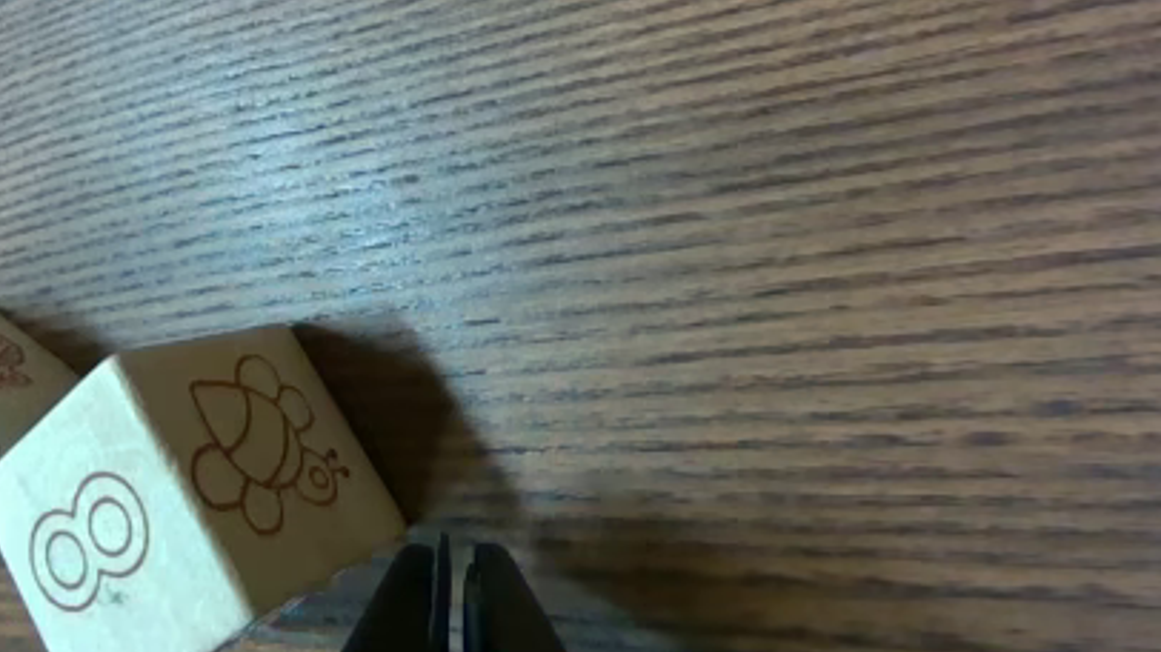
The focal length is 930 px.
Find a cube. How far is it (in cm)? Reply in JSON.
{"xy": [187, 496], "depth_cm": 9.0}
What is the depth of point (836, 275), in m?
0.09
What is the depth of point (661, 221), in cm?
9.8
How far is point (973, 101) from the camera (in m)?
0.08
